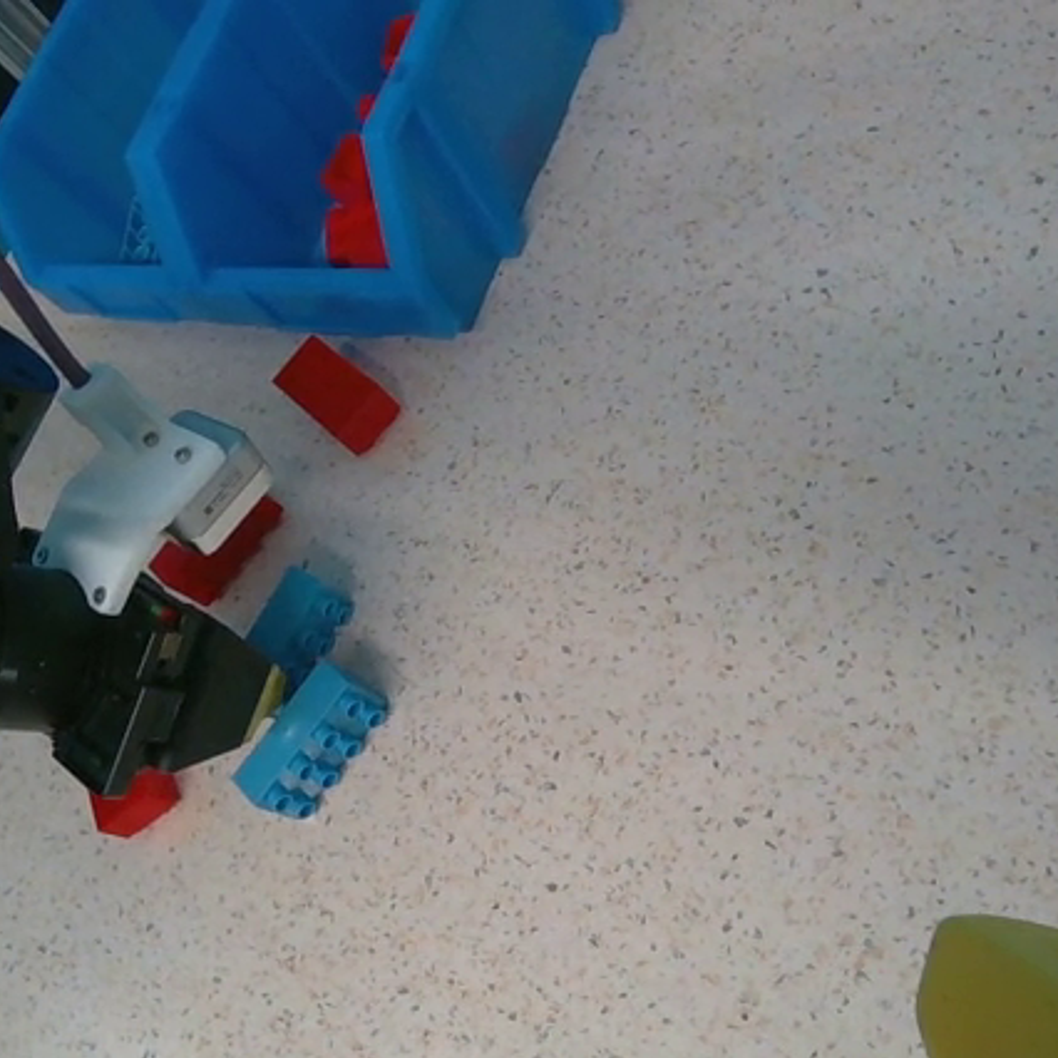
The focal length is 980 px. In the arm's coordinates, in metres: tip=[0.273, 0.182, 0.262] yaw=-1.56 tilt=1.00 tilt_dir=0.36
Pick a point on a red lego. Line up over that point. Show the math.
Red lego: pixel (334, 391)
Spot straight below the gripper: (838, 1038)
Error right in the picture ≈ -0.171 m
Error up in the picture ≈ 0.287 m
Picture right, in the arm's axes = (cos(yaw), sin(yaw)) = (cos(-1.56), sin(-1.56)) = (0.011, -1.000)
Picture up, in the arm's axes = (-sin(yaw), cos(yaw)) = (1.000, 0.011)
Move = error right × picture right + error up × picture up = -0.171 × (0.011, -1.000) + 0.287 × (1.000, 0.011) = (0.285, 0.174) m
New position = tip + move = (0.273, 0.182) + (0.285, 0.174) = (0.558, 0.356) m
Distance to move = √(0.285² + 0.174²) = 0.334 m
Lined up before the move (within 0.02 m)? 0.334 ≥ 0.02, so no
